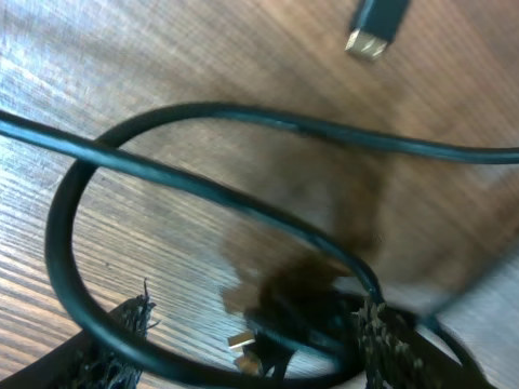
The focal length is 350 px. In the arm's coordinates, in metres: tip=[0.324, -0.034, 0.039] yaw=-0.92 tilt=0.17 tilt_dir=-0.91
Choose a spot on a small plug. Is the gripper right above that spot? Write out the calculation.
Small plug: at (378, 15)
Where the gripper would land: (234, 221)
Gap right in the picture ~ 0.049 m
Gap up in the picture ~ 0.076 m
Picture right, in the arm's axes = (cos(yaw), sin(yaw)) = (cos(-0.92), sin(-0.92)) = (0.606, -0.796)
Picture up, in the arm's axes = (-sin(yaw), cos(yaw)) = (0.796, 0.606)
Move = gap right * picture right + gap up * picture up = 0.049 * (0.606, -0.796) + 0.076 * (0.796, 0.606) = (0.090, 0.007) m
New position = tip + move = (0.324, -0.034) + (0.090, 0.007) = (0.414, -0.027) m
Distance to move = sqrt(0.090**2 + 0.007**2) = 0.090 m
Lined up (within 0.02 m)? 0.090 >= 0.02, so no
